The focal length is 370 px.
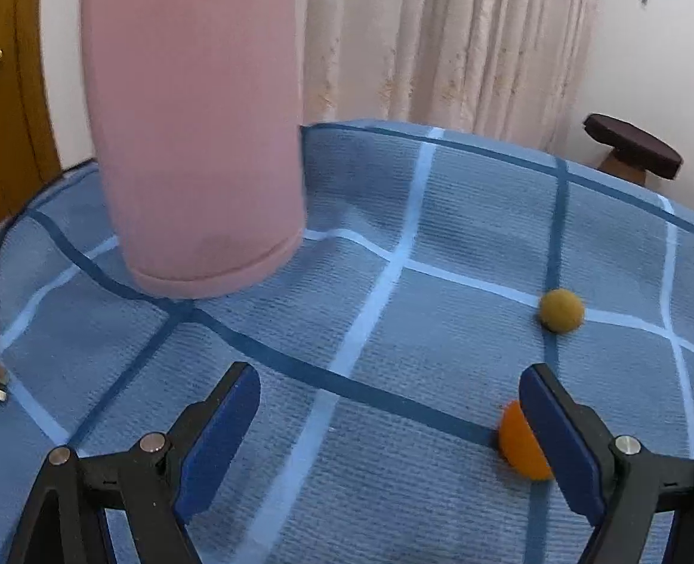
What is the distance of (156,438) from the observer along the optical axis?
0.239 feet

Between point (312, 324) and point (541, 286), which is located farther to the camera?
point (541, 286)

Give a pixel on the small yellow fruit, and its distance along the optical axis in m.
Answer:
(561,311), 0.184 m

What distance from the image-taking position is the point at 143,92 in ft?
0.429

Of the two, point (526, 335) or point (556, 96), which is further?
point (556, 96)

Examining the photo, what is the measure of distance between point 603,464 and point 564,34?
216.2cm

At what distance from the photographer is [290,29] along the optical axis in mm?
159

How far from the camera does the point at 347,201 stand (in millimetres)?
274

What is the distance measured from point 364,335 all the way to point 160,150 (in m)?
0.137

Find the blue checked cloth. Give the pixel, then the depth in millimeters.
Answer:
[384,512], 122 millimeters

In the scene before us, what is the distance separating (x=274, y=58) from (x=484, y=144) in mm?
173

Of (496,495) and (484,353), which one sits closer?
(496,495)

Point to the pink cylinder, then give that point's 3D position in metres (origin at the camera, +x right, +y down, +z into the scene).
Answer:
[193,94], at (-0.071, -0.082, 0.139)

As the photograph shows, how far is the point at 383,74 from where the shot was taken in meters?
0.960

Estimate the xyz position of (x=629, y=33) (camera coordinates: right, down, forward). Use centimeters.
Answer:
(169.5, -153.7, 135.2)

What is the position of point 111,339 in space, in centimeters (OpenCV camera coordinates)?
(-13.4, 3.4, 17.5)

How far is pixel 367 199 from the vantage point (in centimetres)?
26.5

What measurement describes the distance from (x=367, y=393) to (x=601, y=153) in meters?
2.543

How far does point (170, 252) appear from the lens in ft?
0.613

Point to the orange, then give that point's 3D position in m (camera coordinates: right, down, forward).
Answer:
(521, 443), at (0.068, 0.066, 0.125)

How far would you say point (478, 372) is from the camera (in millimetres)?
173
